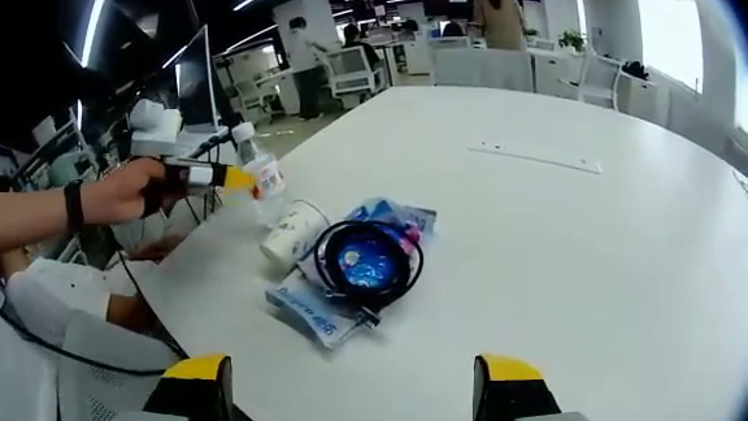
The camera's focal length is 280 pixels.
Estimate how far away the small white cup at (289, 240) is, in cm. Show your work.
True span ≈ 9.0 cm
Opposite edges: (272, 262), (316, 206)
Apparent span = √((316 − 272)² + (262 − 206)²) = 71 px
Depth = focal length × true span ÷ apparent span = 280 × 9.0 ÷ 71 = 35.5 cm
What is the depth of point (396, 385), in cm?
21.8
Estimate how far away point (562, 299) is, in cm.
22.4
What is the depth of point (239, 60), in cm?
413.1
